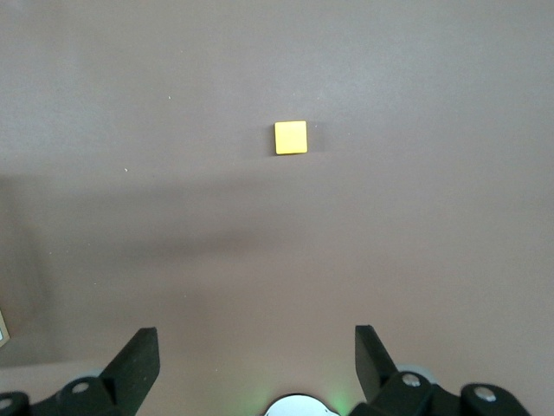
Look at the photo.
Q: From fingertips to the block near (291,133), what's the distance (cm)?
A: The fingertips are 41.9 cm from the block near (291,133).
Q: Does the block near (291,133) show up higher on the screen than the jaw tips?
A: Yes.
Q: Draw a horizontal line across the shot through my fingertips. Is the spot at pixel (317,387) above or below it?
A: The spot at pixel (317,387) appears below the fingertips in the shot.
